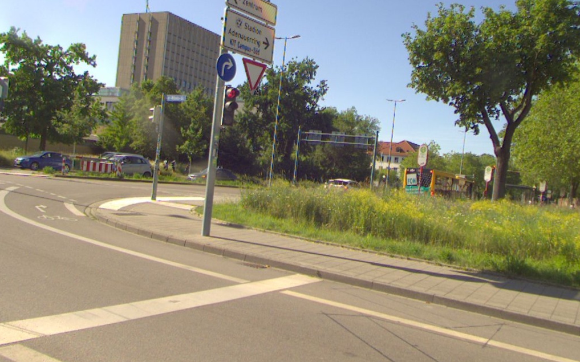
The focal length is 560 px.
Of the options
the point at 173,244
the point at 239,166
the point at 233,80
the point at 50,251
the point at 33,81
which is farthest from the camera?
the point at 239,166

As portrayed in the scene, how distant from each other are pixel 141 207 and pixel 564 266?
11540mm

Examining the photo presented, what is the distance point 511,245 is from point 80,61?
51.4 meters

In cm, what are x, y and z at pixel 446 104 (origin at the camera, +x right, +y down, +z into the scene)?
(711, -338, 2600)

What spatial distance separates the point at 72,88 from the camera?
2082 inches

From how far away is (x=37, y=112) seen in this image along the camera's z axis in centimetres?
4873

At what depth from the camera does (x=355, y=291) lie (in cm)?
882

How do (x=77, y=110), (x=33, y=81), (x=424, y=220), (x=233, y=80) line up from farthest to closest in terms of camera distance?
(x=33, y=81) > (x=77, y=110) > (x=424, y=220) > (x=233, y=80)

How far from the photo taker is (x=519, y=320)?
8.13 meters

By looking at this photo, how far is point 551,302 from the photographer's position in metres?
9.23

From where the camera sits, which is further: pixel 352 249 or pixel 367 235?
pixel 367 235

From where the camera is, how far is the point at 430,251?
12.4m

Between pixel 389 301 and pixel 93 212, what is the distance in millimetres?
8996

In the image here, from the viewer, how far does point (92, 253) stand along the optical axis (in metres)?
9.15

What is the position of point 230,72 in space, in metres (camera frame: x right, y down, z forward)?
(-1.29, -2.25, 12.13)

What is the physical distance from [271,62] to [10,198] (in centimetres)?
852

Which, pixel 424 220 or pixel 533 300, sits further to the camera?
pixel 424 220

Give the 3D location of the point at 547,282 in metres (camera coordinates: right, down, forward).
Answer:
(4.80, 1.83, 10.68)

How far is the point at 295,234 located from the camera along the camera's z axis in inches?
534

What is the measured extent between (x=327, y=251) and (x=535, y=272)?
13.4ft

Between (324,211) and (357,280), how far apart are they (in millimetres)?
5792

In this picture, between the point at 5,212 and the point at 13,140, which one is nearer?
the point at 5,212

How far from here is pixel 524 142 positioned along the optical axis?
2125 inches
